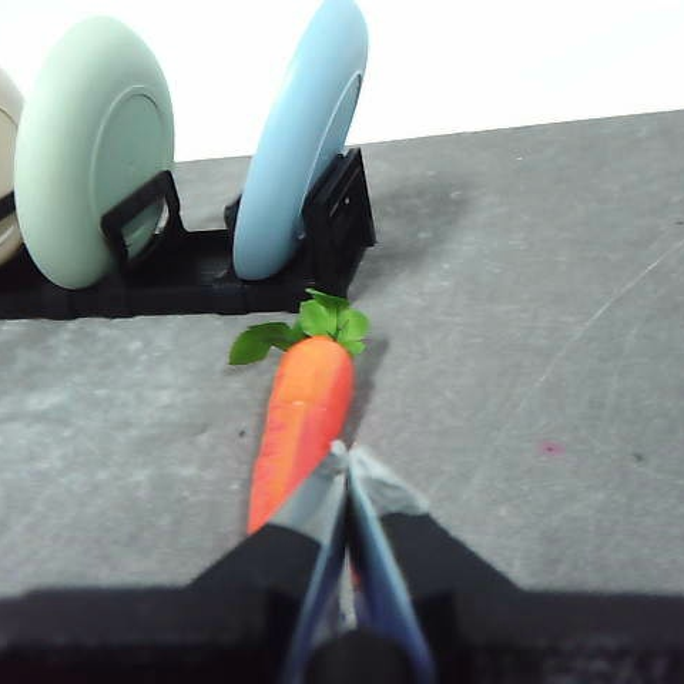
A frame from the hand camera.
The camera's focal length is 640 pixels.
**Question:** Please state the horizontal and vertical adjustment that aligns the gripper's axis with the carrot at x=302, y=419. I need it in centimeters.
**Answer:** Shift 2 cm to the left and 7 cm down.

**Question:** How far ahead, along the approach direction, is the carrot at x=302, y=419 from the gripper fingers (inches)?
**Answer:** 6 in along the approach axis.

